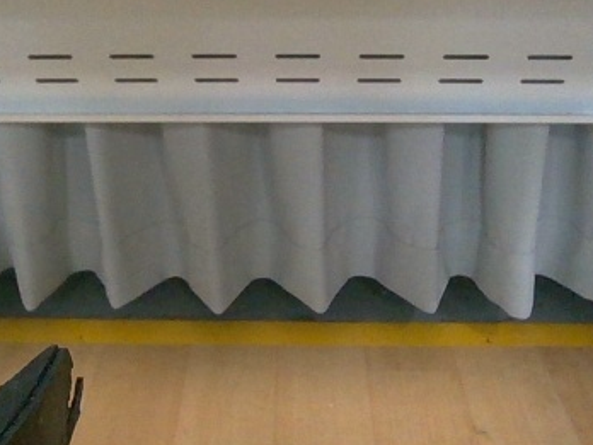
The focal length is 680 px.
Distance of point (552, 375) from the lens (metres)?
about 0.892 meters

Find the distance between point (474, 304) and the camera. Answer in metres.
about 1.010 meters

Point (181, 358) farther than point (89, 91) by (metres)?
about 0.157 meters

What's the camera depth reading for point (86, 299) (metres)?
about 1.000 meters

